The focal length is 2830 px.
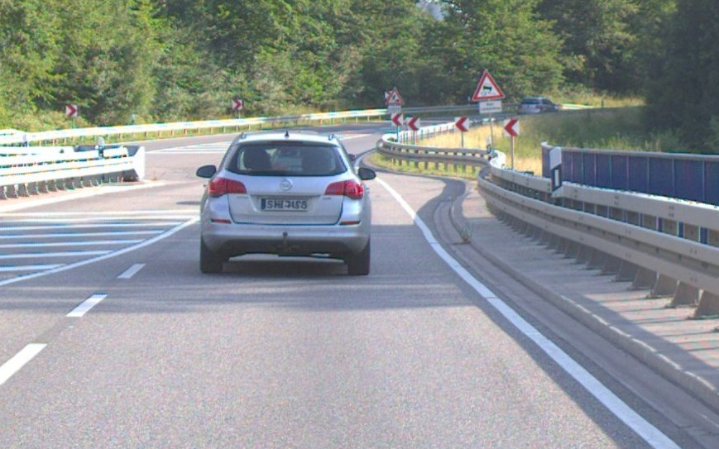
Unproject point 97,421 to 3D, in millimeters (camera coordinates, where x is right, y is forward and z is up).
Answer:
(-1355, 14656, -1010)

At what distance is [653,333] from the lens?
20.4 m

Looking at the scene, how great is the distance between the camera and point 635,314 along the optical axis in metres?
22.5

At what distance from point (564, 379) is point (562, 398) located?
4.58 ft

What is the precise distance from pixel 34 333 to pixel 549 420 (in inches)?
255

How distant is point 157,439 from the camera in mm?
13751

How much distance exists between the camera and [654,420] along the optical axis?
1504 centimetres

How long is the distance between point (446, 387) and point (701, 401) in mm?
1701

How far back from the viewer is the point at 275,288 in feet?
90.0

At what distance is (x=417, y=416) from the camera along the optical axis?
1528 centimetres

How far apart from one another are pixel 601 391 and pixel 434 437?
2.81 m

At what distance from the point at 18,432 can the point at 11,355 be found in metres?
4.80

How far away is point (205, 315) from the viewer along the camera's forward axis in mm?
23099

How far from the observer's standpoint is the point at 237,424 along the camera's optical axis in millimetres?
14650

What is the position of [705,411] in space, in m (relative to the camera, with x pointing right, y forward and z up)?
(1.89, 15.52, -1.01)

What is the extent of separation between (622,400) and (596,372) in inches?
74.7

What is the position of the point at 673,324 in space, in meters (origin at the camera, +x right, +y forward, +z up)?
(2.34, 21.22, -0.74)

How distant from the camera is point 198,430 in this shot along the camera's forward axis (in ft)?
46.9
